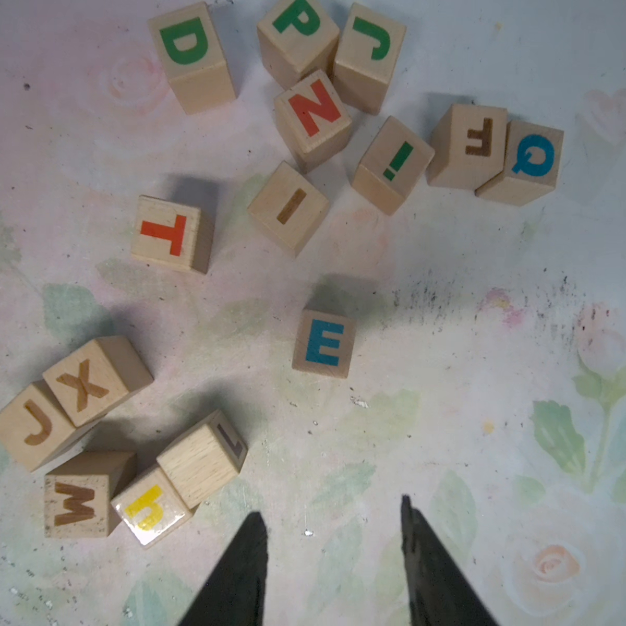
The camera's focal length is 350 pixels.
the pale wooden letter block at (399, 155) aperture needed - 29 millimetres
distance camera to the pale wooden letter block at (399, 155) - 178 millimetres
